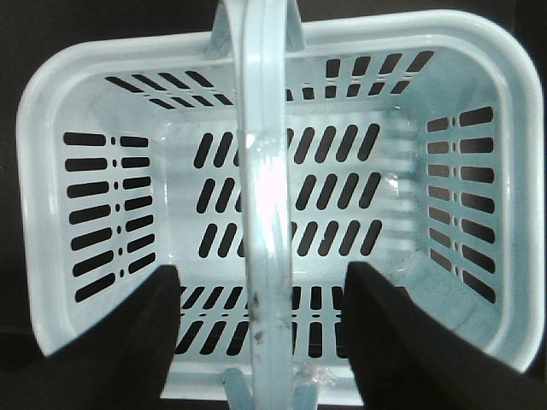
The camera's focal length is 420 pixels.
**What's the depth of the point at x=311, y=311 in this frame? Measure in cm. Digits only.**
29.7

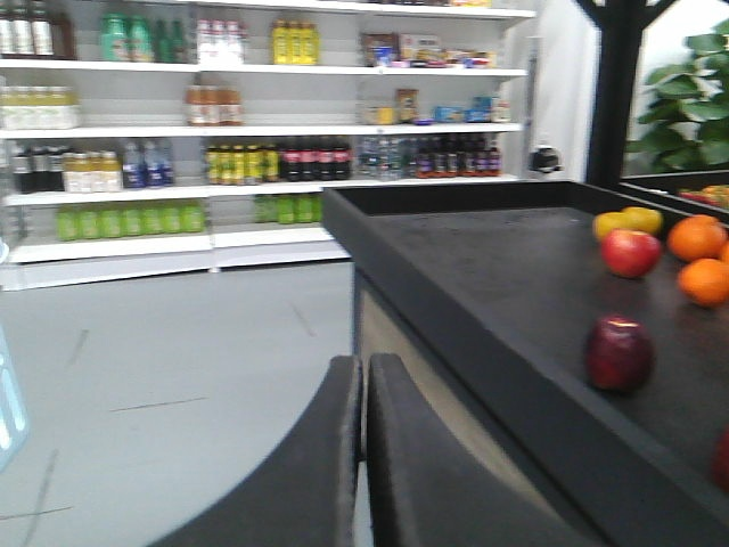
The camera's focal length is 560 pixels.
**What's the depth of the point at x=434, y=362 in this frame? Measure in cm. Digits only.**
96.8

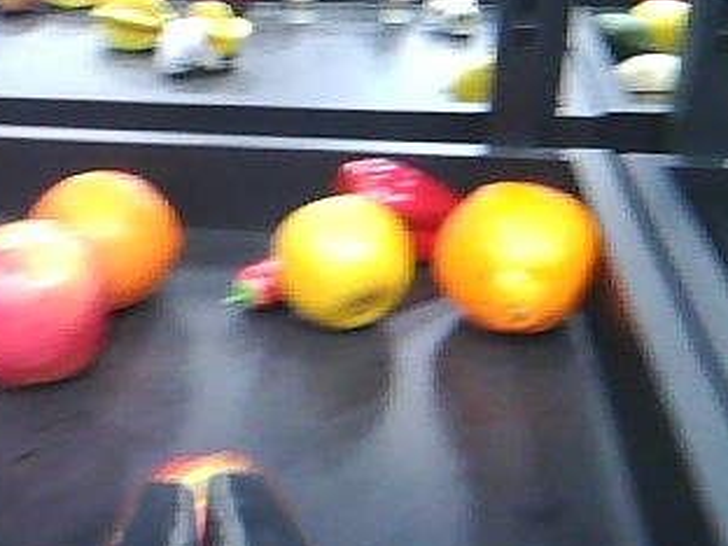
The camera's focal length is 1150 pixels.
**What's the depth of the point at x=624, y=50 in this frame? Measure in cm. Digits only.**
132.6

